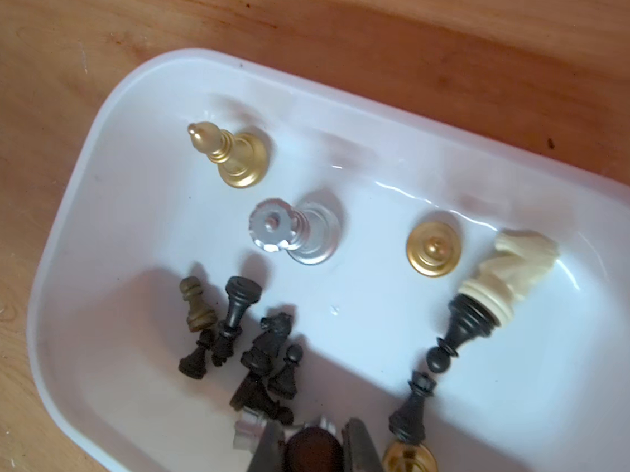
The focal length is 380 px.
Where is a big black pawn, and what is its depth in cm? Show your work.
Location: (244, 289)
Edges: (212, 355), (248, 279)
Apparent size = sqrt((248 - 212)^2 + (355 - 279)^2) = 84 px
Physical size: about 4.5 cm
Distance = focal length * physical size / apparent size = 380 * 4.5 / 84 = 20.4 cm
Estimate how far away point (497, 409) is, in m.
0.17
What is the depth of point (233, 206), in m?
0.22
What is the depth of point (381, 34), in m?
0.21
